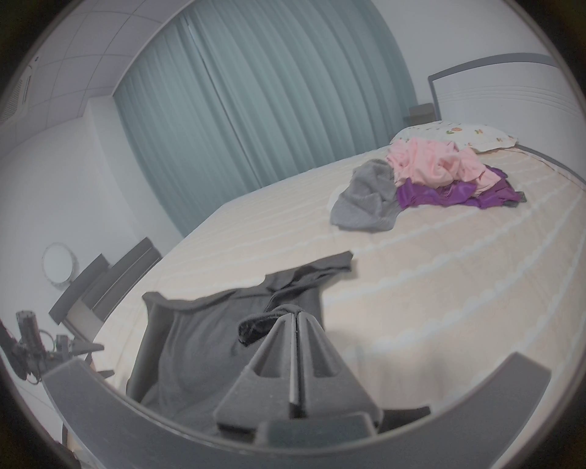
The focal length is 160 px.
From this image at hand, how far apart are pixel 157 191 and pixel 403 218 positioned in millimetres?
2751

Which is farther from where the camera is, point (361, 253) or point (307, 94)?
point (307, 94)

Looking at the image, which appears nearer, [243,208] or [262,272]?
[262,272]

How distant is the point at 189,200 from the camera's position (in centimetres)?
183.3

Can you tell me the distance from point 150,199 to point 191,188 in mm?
800

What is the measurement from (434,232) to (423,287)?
11.7 centimetres

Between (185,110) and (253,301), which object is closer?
(253,301)

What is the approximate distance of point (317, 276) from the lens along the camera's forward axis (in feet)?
0.659

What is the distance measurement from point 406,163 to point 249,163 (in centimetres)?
148.7

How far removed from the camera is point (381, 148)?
3.030 feet

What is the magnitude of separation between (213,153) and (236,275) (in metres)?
1.624

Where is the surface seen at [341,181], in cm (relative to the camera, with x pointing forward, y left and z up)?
(60.2, -19.5, 21.5)

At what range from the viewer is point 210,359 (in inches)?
6.39

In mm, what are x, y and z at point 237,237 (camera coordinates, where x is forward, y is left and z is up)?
(539, 194, -7)

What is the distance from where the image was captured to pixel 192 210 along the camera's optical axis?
1.922 metres

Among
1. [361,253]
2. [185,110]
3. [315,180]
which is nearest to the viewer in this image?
[361,253]

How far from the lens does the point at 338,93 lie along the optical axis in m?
1.018

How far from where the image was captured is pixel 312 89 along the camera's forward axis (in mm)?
1026

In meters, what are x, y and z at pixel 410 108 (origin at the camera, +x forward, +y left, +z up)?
(0.982, -1.070, 1.157)

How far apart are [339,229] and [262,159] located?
53.98 inches

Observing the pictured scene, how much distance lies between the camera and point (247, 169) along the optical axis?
1504 millimetres

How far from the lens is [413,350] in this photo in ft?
0.360

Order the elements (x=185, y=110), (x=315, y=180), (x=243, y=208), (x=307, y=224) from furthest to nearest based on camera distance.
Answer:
1. (x=185, y=110)
2. (x=243, y=208)
3. (x=315, y=180)
4. (x=307, y=224)
